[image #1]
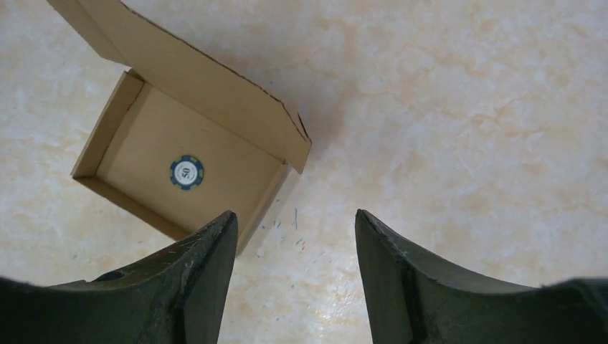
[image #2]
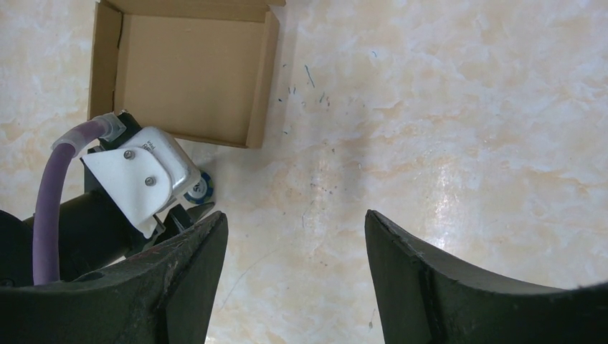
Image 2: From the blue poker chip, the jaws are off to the right as seen in the photo.
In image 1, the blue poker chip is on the left.
